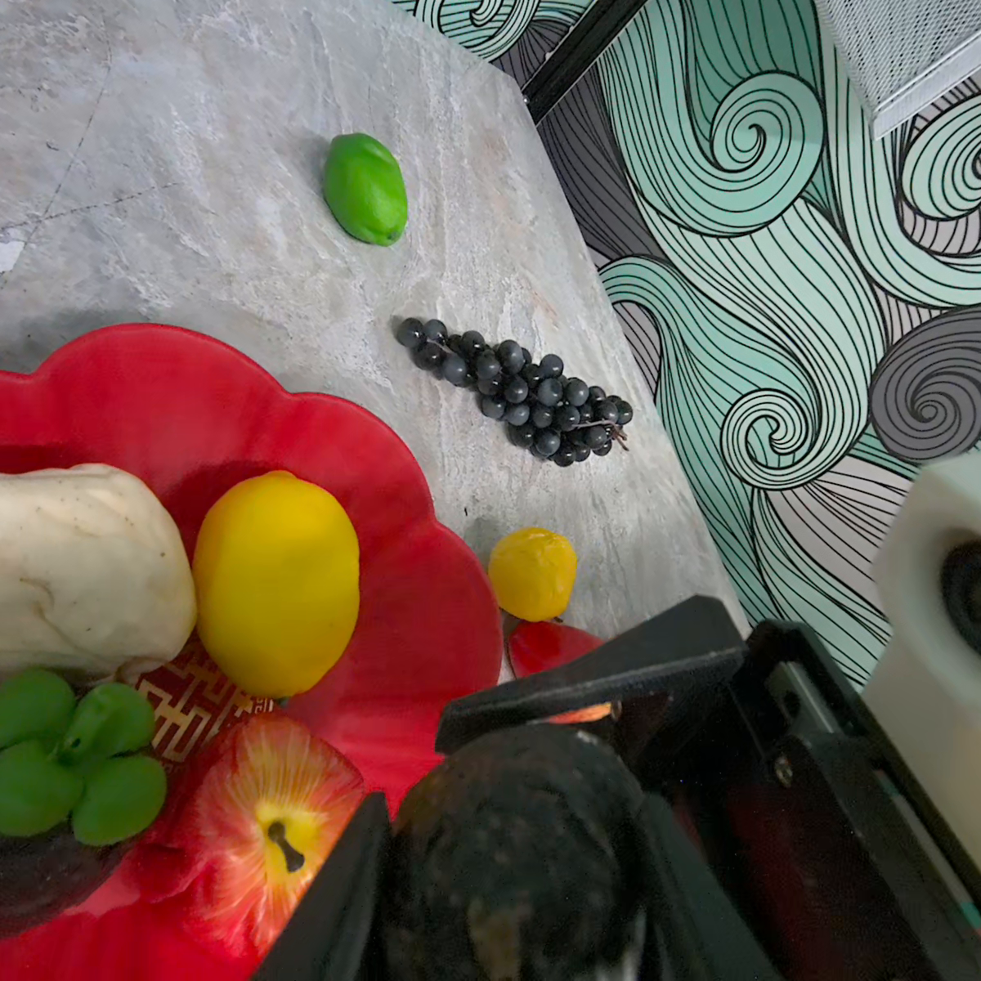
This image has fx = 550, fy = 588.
Question: With the least rotation, the arm should get the lemon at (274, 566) off the edge of the image. Should the camera yaw right or left?
Answer: Right.

Question: Using clock directions with 12 straight ahead, is the apple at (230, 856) nearer 9 o'clock or 3 o'clock for someone in front of the camera facing it?
Answer: 3 o'clock.

Question: Which way, right or left, should the robot turn its wrist to bring the fruit bowl at (149, 400) to the middle of the picture?
Answer: Left.

Question: If the robot was trying to centre the apple, did its aim overshoot to the right?
Answer: Yes.

